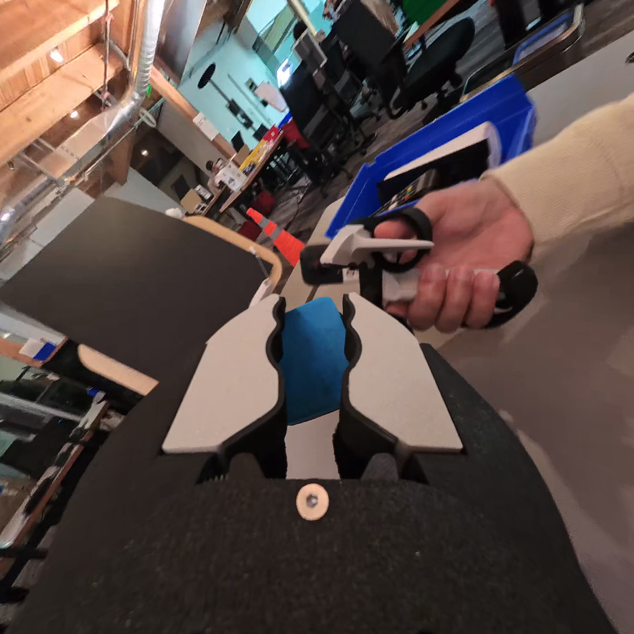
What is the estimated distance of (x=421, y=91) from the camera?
1738 millimetres

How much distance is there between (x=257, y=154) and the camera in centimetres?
296.1

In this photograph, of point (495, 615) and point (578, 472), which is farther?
point (578, 472)

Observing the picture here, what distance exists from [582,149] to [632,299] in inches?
5.46

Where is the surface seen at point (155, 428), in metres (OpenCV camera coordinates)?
(-0.040, 0.028, 0.066)

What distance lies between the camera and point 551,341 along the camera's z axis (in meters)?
0.256

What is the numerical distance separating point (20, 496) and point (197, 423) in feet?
20.056

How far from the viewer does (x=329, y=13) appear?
9.917 feet

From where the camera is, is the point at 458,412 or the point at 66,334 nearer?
the point at 458,412

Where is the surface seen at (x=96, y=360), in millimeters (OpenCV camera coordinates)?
(-362, 72, 437)

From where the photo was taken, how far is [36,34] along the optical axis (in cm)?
292.8

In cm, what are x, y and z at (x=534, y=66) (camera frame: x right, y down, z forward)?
(88.5, -102.0, 108.2)

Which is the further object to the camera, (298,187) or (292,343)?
(298,187)

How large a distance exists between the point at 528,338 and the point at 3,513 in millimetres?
6230

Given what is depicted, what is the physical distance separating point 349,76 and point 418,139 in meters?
3.691

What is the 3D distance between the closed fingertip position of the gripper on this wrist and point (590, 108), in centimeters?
52.8

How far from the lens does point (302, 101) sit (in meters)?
2.552

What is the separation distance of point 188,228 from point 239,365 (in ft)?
1.790

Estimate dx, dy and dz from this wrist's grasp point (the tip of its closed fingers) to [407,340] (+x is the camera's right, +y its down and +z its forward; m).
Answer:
(0.034, 0.018, -0.048)

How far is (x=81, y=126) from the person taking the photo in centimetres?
449.4

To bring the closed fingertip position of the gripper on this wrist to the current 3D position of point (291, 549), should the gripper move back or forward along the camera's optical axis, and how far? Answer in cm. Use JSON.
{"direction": "back", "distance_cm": 10.0}

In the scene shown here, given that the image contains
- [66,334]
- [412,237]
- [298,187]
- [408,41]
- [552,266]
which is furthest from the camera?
[298,187]

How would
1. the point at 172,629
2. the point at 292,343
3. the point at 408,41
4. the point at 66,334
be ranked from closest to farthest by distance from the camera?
the point at 172,629 → the point at 292,343 → the point at 66,334 → the point at 408,41

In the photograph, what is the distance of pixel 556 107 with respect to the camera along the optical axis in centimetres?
42.0

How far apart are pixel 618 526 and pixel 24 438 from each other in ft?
6.621

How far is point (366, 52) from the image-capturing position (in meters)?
1.625

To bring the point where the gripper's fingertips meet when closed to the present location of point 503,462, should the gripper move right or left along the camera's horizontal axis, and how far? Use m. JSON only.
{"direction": "right", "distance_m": 0.043}
